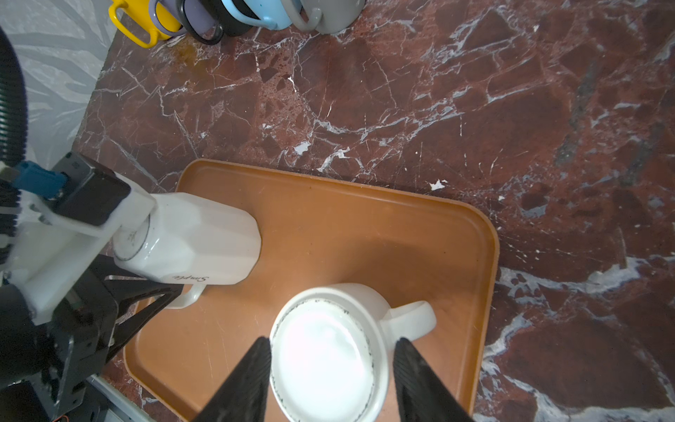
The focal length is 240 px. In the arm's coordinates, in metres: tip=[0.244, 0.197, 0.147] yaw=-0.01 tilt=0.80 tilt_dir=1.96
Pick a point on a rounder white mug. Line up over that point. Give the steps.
Rounder white mug: at (338, 328)
Where the gripper would land: (359, 325)
Error right in the image ≈ -0.013 m
Error up in the image ≈ -0.003 m
Image right, in the arm's axes = (cos(yaw), sin(yaw)) = (cos(-0.01), sin(-0.01)) = (1.000, -0.010)
Image up, in the arm's axes = (-sin(yaw), cos(yaw)) = (0.010, 1.000)
Move = error right * image right + error up * image up = -0.013 * (1.000, -0.010) + (-0.003) * (0.010, 1.000) = (-0.013, -0.003) m
New position = tip + move = (0.244, 0.197) + (-0.013, -0.003) = (0.231, 0.194) m
Length of the move = sqrt((-0.013)^2 + (-0.003)^2) = 0.013 m
Already lined up (within 0.02 m)? 0.013 < 0.02, so yes
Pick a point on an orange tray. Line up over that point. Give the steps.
Orange tray: at (411, 245)
Where the gripper would land: (359, 325)
Error right in the image ≈ 0.030 m
Error up in the image ≈ 0.053 m
Image right, in the arm's axes = (cos(yaw), sin(yaw)) = (cos(-0.01), sin(-0.01)) = (1.000, -0.010)
Image up, in the arm's axes = (-sin(yaw), cos(yaw)) = (0.010, 1.000)
Move = error right * image right + error up * image up = 0.030 * (1.000, -0.010) + 0.053 * (0.010, 1.000) = (0.031, 0.053) m
New position = tip + move = (0.244, 0.197) + (0.031, 0.053) = (0.275, 0.250) m
Length of the move = sqrt(0.031^2 + 0.053^2) = 0.061 m
Already lined up (within 0.02 m)? 0.061 >= 0.02, so no
